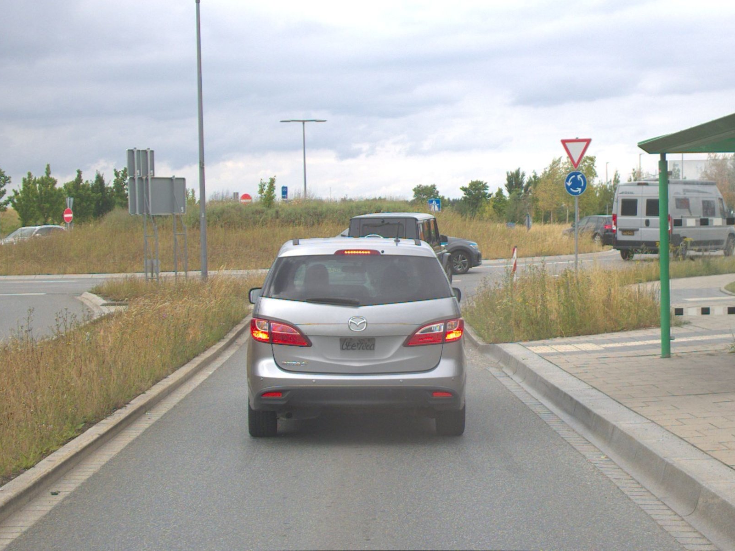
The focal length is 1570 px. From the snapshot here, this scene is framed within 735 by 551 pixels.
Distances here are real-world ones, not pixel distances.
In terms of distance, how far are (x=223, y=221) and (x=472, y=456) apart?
43609 millimetres

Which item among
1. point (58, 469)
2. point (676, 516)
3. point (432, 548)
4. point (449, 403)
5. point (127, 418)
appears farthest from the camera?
point (127, 418)

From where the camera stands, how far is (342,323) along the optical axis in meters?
11.8

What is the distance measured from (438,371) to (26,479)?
3.40 metres

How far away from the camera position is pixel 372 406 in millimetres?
11738

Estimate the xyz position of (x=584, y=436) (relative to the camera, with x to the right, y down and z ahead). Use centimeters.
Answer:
(176, 130, 1277)

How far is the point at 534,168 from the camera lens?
37.6m

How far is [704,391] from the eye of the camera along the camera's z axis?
1401 cm

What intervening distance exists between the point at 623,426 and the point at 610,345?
28.3ft

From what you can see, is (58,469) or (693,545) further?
(58,469)

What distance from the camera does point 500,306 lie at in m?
25.6

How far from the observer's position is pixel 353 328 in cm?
1174

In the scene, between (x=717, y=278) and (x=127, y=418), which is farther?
(x=717, y=278)

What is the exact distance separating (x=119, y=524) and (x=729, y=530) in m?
3.33

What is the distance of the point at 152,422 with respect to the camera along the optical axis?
13742 millimetres

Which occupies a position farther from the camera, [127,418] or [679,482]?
[127,418]

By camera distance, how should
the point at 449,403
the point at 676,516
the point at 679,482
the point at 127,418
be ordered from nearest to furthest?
the point at 676,516
the point at 679,482
the point at 449,403
the point at 127,418

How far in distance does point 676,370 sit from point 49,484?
329 inches

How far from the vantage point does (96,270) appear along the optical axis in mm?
48057

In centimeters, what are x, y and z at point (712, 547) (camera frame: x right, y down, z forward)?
(176, 138, 801)

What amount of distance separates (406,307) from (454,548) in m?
4.00

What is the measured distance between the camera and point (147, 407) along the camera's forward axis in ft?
46.3

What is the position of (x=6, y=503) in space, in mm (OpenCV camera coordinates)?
(-1995, 1249, 8727)
